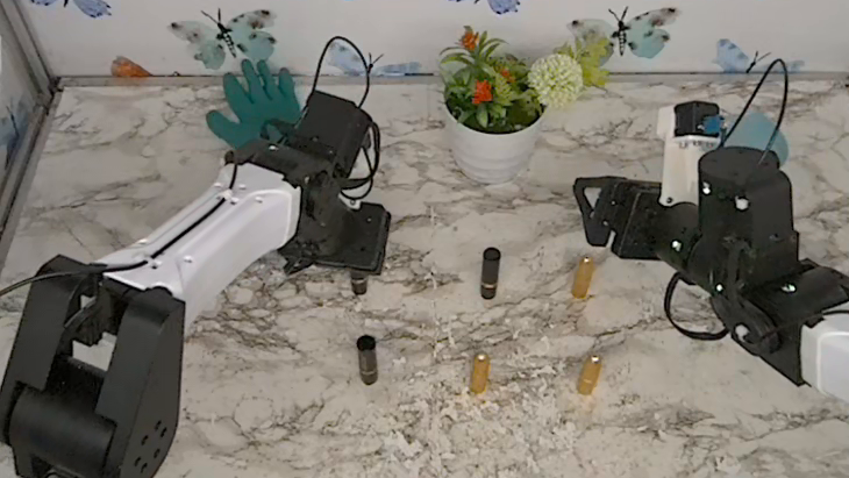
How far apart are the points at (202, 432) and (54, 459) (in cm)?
41.5
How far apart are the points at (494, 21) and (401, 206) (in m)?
0.296
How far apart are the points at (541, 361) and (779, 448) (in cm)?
25.7
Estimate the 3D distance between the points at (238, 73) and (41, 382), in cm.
76.0
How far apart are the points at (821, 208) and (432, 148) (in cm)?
49.8
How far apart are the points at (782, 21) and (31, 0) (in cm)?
100.7
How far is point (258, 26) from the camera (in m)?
1.206
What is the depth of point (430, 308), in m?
1.002
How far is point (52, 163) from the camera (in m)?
1.163
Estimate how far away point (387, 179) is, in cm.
112.6
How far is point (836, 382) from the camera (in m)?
0.585
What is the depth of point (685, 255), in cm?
72.8
